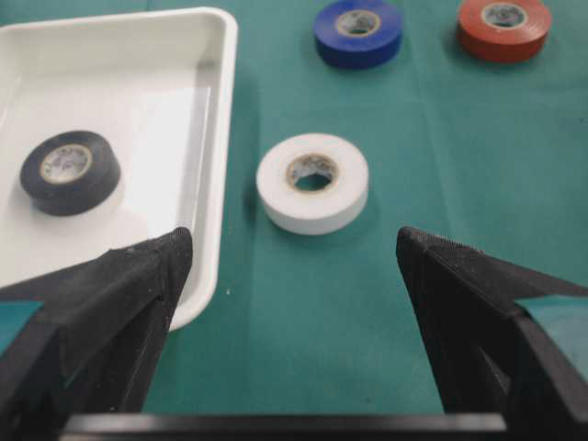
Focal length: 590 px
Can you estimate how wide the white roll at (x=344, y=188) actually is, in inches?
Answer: 2.9 inches
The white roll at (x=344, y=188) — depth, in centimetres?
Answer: 38.6 centimetres
